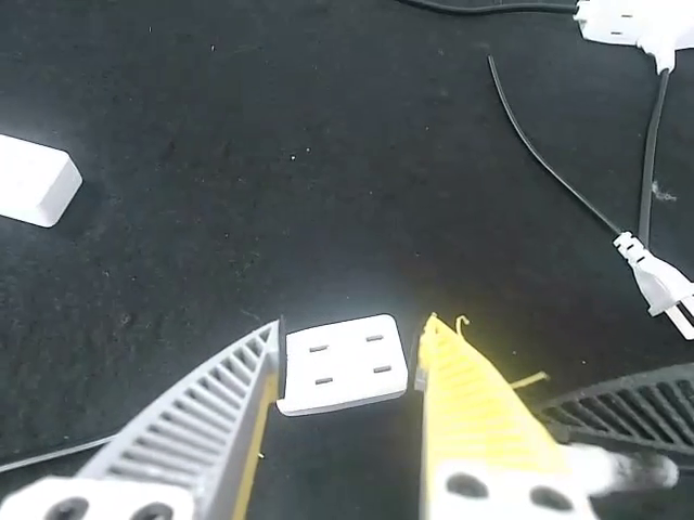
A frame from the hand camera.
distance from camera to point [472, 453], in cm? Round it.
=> Estimated at 8 cm.
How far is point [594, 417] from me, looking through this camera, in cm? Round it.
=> 10 cm.
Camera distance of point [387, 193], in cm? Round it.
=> Depth: 24 cm.
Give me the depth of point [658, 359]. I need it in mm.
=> Close to 208 mm.
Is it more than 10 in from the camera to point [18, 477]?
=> no
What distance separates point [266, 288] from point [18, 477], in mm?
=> Approximately 108 mm.
